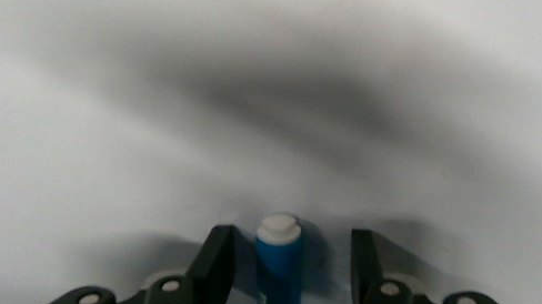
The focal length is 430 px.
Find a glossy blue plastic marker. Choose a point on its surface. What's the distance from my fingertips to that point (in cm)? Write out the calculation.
Where the fingertips would meet: at (293, 253), depth ≈ 16.4 cm
Glossy blue plastic marker: at (278, 244), depth ≈ 14.2 cm
Forward = object depth - fingertip depth = 14.2 - 16.4 = -2.2 cm
Right of the fingertips ≈ -0.4 cm
Down from the fingertips ≈ -1.1 cm
Total distance = √(forward² + right² + down²) = √((-2.2)² + (-0.4)² + (-1.1)²) = 2.5 cm
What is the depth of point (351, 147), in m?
0.151
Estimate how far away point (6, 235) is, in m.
0.158
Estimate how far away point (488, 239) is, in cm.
15.6
